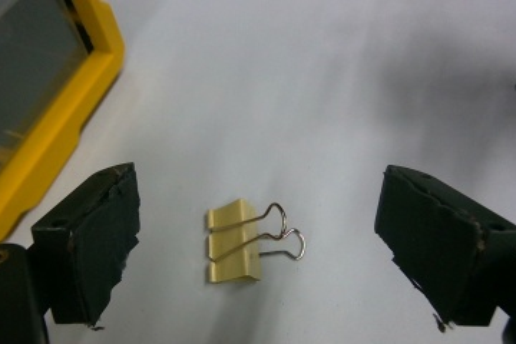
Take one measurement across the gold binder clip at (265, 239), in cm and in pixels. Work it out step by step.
Real size: about 5.5 cm
Endpoints: (210, 241), (303, 238)
Size in the image = sqrt((303 - 210)^2 + (241 - 238)^2) = 93 px
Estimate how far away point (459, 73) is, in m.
0.238
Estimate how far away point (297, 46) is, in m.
0.252
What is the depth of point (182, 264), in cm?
17.6
